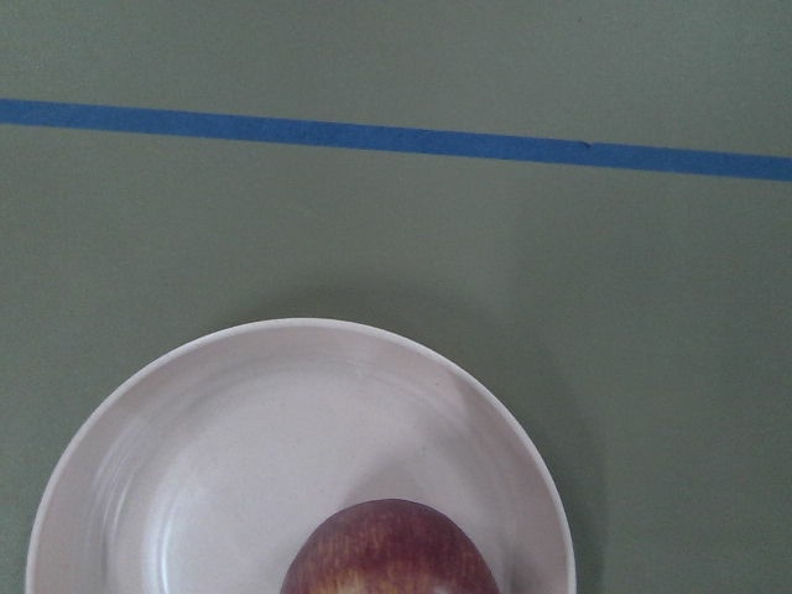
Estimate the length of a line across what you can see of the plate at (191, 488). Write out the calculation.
Real size ≈ 17.3 cm
Edges: (62, 456), (538, 456)
Size in pixels = 538 - 62 = 476 px
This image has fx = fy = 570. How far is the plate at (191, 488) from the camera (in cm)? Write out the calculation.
Distance from the camera = focal length · real size / size in pixels = 570 · 17.3 / 476 = 20.7 cm
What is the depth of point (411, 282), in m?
0.237
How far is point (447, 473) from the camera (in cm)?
23.1
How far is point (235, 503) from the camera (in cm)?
23.0
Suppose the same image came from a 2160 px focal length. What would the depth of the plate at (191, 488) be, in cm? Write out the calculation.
Distance from the camera = focal length · real size / size in pixels = 2160 · 17.3 / 476 = 78.5 cm
